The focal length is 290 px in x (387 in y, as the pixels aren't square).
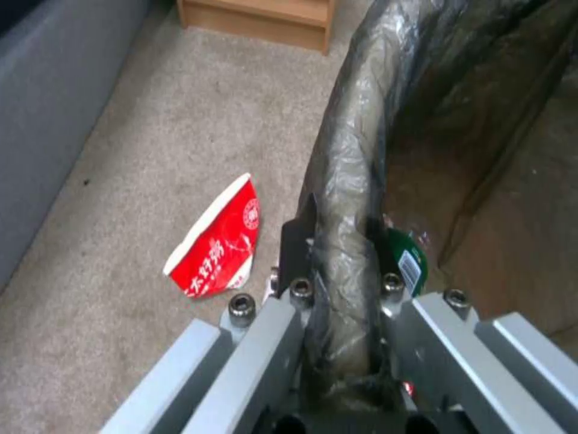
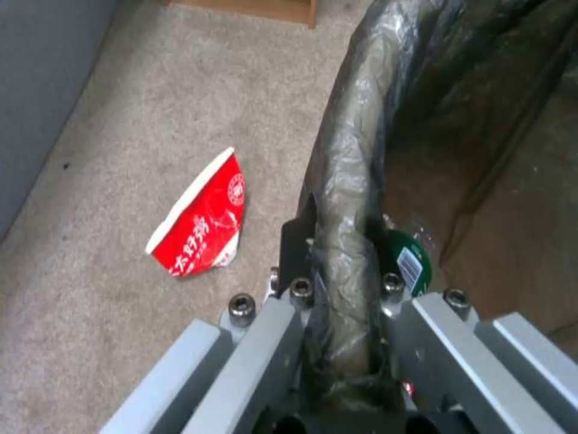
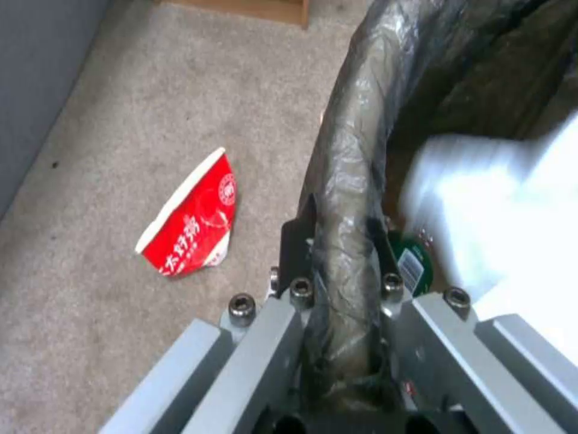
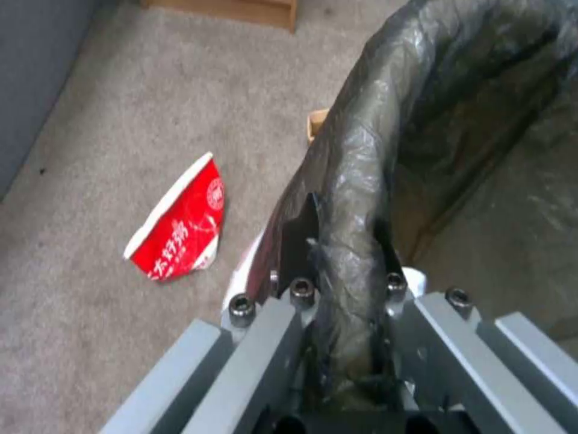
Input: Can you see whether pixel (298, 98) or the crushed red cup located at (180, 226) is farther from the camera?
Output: pixel (298, 98)
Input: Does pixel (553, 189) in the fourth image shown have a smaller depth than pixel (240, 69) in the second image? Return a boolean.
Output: true
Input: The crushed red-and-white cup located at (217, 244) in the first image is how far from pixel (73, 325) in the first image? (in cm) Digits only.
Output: 22.0
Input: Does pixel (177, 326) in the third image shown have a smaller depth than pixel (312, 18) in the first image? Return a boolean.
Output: true
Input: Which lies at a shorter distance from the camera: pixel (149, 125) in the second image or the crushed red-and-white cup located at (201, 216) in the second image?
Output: crushed red-and-white cup located at (201, 216) in the second image
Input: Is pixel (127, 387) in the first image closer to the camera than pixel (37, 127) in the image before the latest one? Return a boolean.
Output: true
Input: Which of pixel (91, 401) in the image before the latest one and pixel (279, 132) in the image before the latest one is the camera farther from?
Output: pixel (279, 132) in the image before the latest one
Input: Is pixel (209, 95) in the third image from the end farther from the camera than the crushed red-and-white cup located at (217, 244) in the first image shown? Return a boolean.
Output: true
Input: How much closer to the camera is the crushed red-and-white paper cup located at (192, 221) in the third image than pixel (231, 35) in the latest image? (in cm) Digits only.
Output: 31.1
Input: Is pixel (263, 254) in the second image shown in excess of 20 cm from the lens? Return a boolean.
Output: true
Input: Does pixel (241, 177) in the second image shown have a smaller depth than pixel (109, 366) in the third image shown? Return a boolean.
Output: false
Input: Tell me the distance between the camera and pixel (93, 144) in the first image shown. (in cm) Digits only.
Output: 57.5
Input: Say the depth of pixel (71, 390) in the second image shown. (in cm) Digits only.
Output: 36.8
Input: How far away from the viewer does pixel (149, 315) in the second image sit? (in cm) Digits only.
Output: 41.9
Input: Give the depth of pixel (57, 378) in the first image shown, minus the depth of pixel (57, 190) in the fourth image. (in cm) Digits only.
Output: -11.3
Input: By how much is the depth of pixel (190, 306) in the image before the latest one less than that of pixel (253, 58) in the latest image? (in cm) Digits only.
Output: 28.5
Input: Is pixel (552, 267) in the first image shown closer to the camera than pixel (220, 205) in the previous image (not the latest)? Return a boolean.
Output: true
